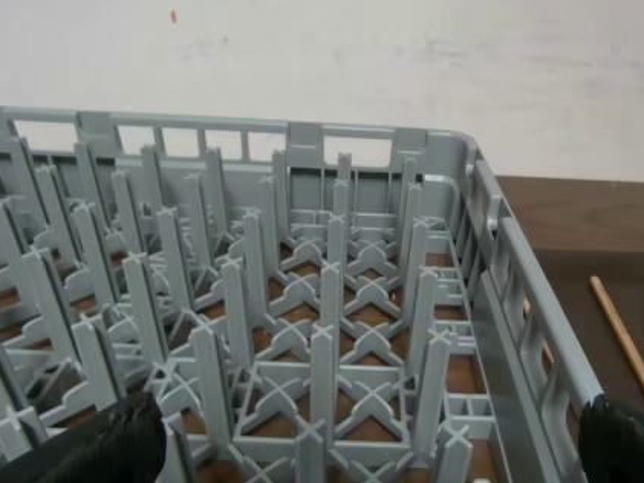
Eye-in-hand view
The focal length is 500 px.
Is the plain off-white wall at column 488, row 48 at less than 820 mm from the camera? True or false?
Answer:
true
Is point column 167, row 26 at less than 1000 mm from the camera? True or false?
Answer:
true
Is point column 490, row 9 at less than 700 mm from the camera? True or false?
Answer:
true
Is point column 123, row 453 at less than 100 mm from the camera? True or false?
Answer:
true
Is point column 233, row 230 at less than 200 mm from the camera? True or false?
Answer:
false
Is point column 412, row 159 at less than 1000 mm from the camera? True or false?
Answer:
true
